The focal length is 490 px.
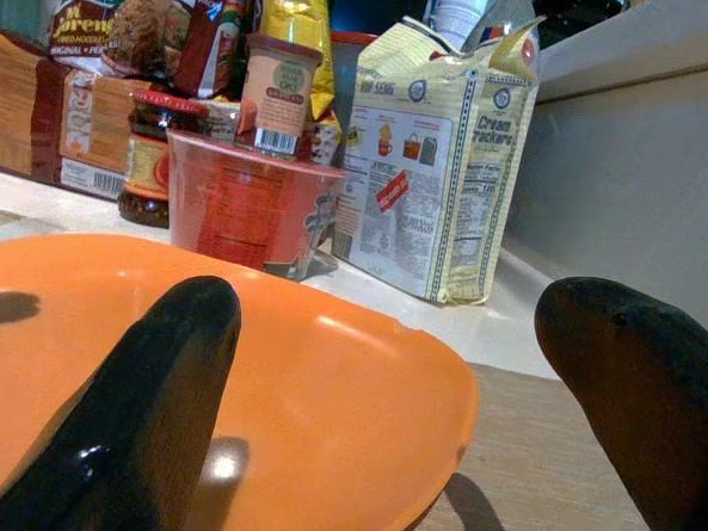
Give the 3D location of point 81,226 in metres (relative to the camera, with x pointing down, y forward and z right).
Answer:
(-0.029, 0.359, -0.203)

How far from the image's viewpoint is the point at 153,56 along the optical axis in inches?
16.87

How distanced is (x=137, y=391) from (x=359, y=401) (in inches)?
5.35

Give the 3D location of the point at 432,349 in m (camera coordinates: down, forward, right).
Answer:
(0.040, 0.230, 0.038)

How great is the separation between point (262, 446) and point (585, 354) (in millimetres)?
104

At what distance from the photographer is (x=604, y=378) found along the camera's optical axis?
8.2 cm

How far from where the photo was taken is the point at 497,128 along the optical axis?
0.353 metres

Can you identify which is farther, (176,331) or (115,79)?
(115,79)

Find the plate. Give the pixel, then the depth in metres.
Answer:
(333, 383), 0.201 metres

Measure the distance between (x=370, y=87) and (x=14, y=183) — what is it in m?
0.325

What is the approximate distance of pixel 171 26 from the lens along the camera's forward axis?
407 millimetres

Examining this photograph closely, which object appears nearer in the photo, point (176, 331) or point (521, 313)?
point (176, 331)

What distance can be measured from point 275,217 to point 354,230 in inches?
5.06

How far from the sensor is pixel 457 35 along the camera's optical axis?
1.825 ft

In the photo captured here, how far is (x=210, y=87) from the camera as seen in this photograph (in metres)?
0.433

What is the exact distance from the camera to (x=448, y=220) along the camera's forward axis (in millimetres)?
360

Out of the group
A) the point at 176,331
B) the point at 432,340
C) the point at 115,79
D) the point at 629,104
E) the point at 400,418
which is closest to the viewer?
the point at 176,331

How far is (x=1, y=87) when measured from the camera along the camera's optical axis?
0.427 metres
